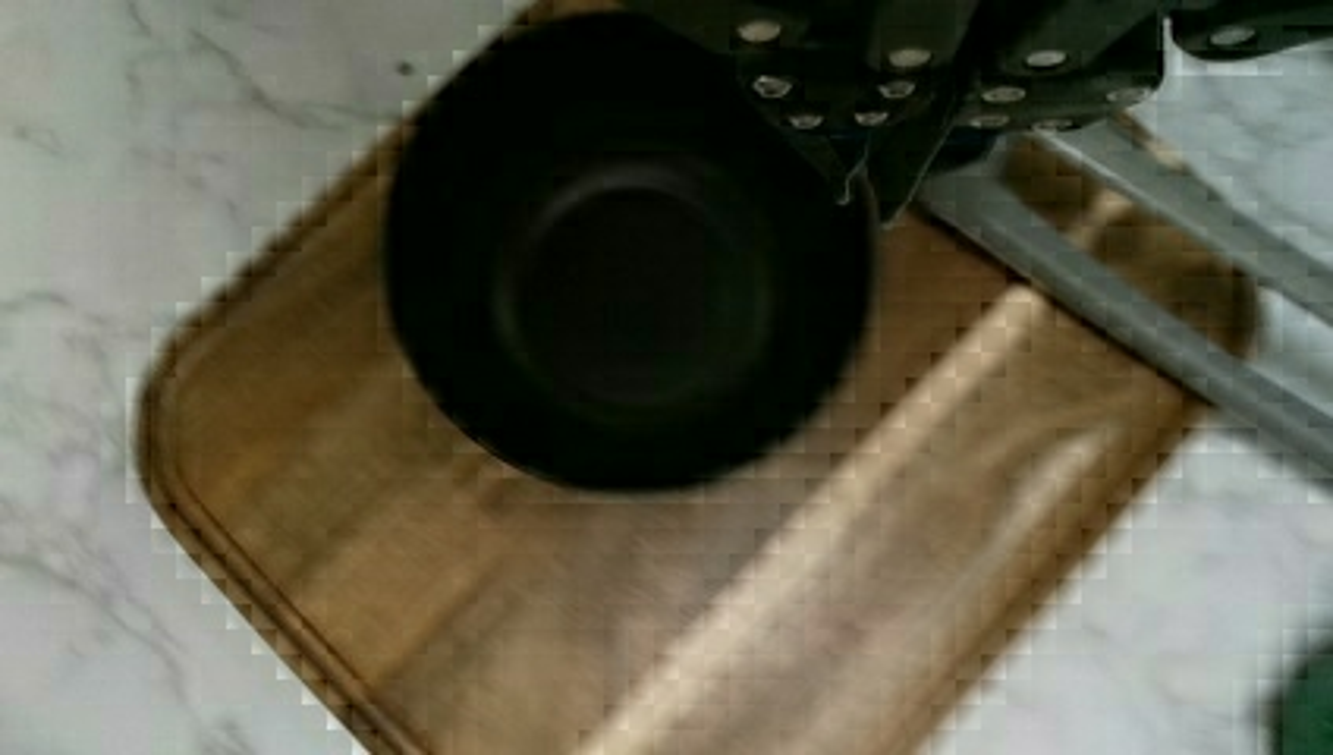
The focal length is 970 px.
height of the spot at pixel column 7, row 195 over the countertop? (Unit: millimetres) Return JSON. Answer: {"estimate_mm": 0}
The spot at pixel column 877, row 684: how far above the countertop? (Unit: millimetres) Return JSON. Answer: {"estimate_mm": 15}
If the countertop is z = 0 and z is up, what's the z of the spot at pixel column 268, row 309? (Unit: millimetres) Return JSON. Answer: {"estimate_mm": 16}
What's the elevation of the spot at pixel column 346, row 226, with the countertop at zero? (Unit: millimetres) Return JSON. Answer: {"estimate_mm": 16}
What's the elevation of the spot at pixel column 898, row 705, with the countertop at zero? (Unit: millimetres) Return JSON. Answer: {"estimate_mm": 15}
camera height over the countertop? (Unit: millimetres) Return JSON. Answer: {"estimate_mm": 396}
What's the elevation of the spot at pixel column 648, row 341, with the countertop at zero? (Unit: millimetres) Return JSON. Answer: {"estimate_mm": 22}
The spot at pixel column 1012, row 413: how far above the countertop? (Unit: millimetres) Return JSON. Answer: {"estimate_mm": 15}
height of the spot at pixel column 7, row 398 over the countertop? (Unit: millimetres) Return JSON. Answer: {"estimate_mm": 0}
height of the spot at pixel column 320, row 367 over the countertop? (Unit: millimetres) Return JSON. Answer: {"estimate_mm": 16}
